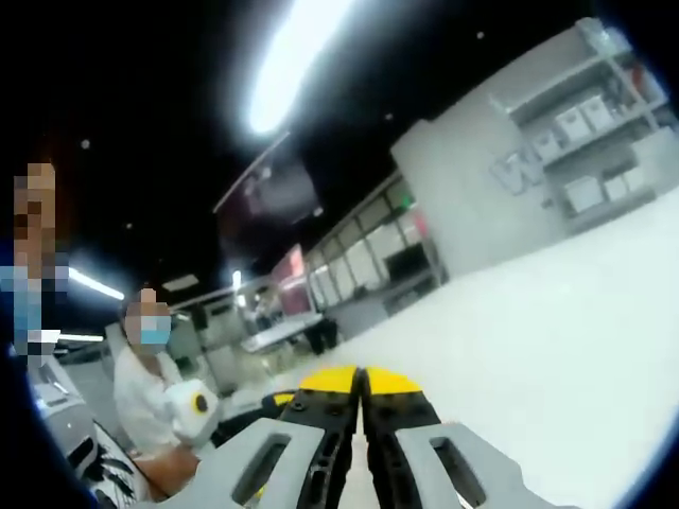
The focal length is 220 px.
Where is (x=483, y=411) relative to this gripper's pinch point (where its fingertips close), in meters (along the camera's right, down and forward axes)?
(0.129, 0.107, 0.046)

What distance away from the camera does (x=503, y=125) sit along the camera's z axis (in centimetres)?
207.6

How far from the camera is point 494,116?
6.905 ft

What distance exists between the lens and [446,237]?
10.000 feet

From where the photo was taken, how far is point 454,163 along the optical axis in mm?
2742

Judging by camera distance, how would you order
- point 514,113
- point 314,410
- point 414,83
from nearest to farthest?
point 314,410
point 514,113
point 414,83

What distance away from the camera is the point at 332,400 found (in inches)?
3.00

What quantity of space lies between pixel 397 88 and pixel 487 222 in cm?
214.8

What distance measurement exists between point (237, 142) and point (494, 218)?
331.2 cm

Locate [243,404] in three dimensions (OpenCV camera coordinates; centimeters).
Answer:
(-27.5, 35.1, 42.5)

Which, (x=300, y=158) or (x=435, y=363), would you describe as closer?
(x=435, y=363)

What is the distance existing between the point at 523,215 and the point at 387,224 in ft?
8.878

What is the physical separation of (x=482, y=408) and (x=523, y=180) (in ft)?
10.102

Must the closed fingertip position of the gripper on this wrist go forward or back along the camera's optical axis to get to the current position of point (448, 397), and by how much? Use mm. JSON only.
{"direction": "forward", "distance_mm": 109}

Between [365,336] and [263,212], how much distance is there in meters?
0.601

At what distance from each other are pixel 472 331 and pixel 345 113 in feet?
9.525

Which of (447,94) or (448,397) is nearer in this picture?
(448,397)

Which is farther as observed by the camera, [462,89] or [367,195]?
[367,195]

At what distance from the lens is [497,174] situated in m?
2.374

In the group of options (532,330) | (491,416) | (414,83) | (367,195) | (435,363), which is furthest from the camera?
(367,195)

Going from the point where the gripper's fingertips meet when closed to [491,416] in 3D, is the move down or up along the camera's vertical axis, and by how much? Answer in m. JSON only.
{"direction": "down", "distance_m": 0.104}

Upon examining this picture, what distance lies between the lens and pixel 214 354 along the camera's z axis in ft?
10.490

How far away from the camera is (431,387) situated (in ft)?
0.923

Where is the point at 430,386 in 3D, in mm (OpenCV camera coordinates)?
(113, 184, 284)

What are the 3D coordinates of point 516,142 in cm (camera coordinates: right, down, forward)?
(212.4, -158.9, 203.8)

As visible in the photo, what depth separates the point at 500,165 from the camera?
2308 millimetres

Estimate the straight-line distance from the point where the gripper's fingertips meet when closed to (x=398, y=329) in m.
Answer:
0.614
